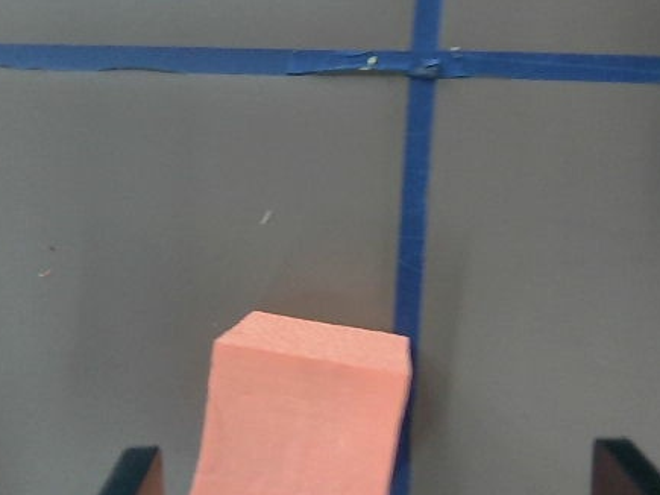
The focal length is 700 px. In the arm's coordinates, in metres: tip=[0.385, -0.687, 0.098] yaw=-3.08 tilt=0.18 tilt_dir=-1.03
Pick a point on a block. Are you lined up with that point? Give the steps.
Block: at (375, 486)
Going straight down, the gripper lands at: (375, 415)
Offset right in the image ≈ 0.000 m
Offset up in the image ≈ -0.021 m
Image right, in the arm's axes = (cos(yaw), sin(yaw)) = (cos(-3.08), sin(-3.08)) = (-0.998, -0.062)
Image up, in the arm's axes = (-sin(yaw), cos(yaw)) = (0.062, -0.998)
Move = offset right × image right + offset up × image up = 0.000 × (-0.998, -0.062) + (-0.021) × (0.062, -0.998) = (-0.001, 0.021) m
Goal = tip + move = (0.385, -0.687) + (-0.001, 0.021) = (0.384, -0.666) m
Length of the move = √((-0.001)² + 0.021²) = 0.021 m
Lined up (within 0.02 m)? 0.021 ≥ 0.02, so no
